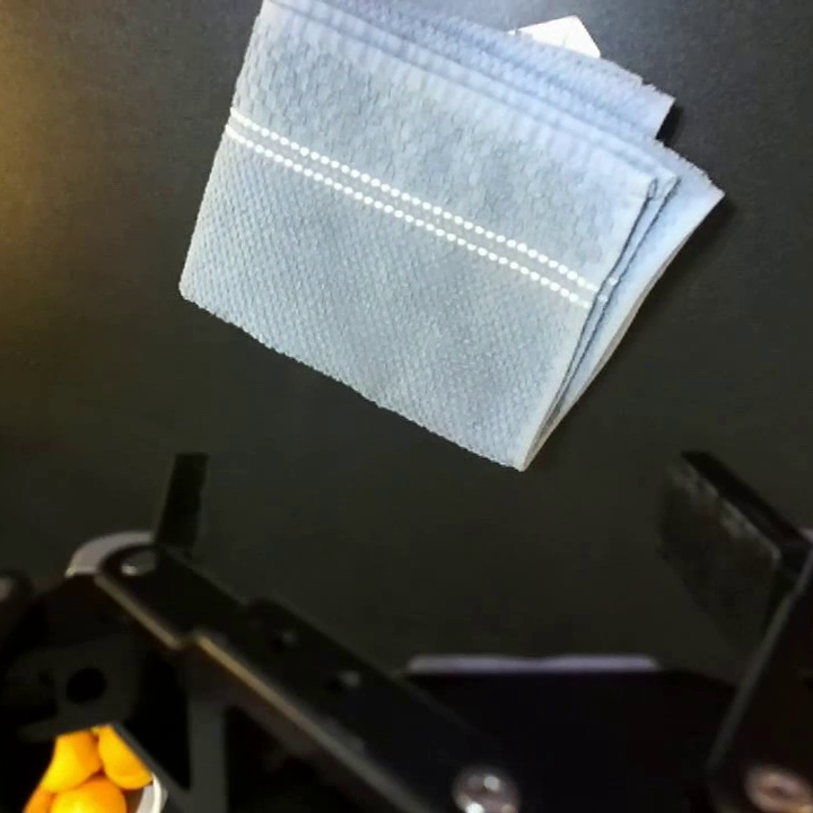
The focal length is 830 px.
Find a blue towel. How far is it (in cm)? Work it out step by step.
Pixel: (451, 212)
Endpoints: (234, 100), (637, 306)
Apparent size = sqrt((637 - 234)^2 + (306 - 100)^2) = 453 px
Physical size ≈ 22.1 cm
Distance = focal length * physical size / apparent size = 830 * 22.1 / 453 = 40.5 cm
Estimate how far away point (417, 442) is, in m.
0.468
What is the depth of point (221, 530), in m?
0.542
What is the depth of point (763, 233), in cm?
37.5
